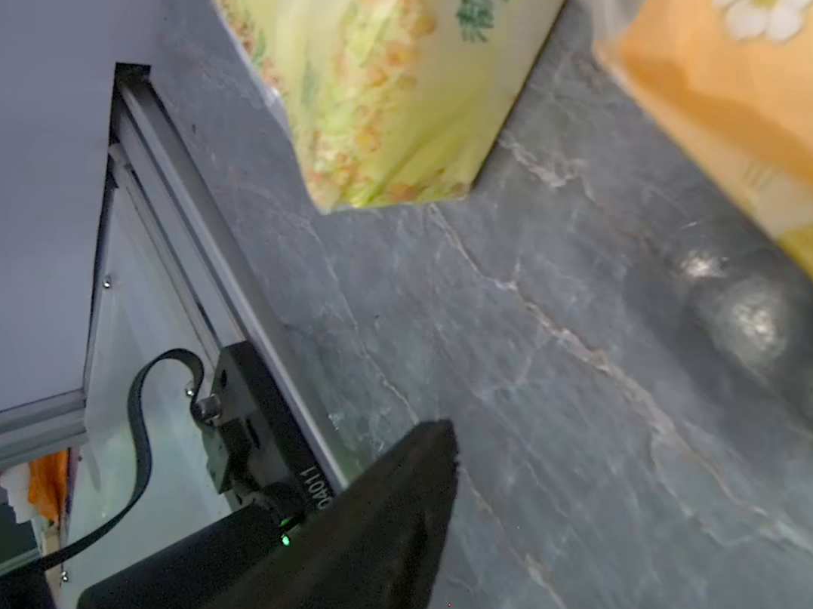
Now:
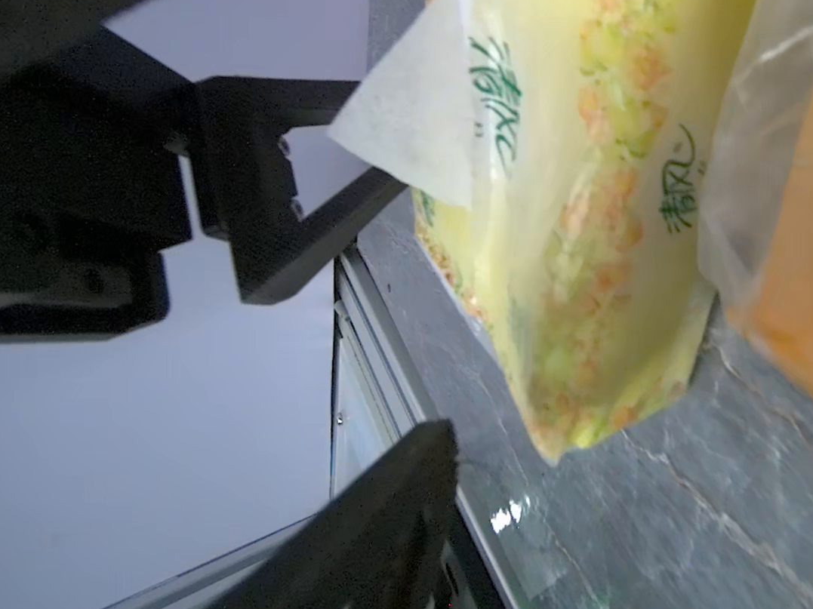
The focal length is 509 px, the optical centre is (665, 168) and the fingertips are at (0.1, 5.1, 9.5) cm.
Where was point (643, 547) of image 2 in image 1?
[479, 371]
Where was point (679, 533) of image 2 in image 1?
[518, 351]
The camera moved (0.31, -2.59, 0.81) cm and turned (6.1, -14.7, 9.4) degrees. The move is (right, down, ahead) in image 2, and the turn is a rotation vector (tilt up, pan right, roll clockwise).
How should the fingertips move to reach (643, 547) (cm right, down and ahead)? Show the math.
In image 1: (479, 371)
Lens distortion: small, but non-square pixels can throw off triangulation
Depth by eye ≈ 15.7 cm
Right of the camera ≈ -0.7 cm
Down from the camera ≈ 10.9 cm
Offset = (right, down, depth) − fingertips = (-0.7, 10.9, 15.7) − (0.1, 5.1, 9.5) = (-0.8, 5.8, 6.2) cm
Would closing now pinch that exact spot? no
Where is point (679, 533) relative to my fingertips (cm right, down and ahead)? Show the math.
In image 1: (518, 351)
Lens distortion: small, but non-square pixels can throw off triangulation
Depth by eye ≈ 14.5 cm
Right of the camera ≈ 0.4 cm
Down from the camera ≈ 9.7 cm
Offset = (right, down, depth) − fingertips = (0.4, 9.7, 14.5) − (0.1, 5.1, 9.5) = (0.3, 4.6, 5.0) cm
Would closing now pinch that exact spot? no
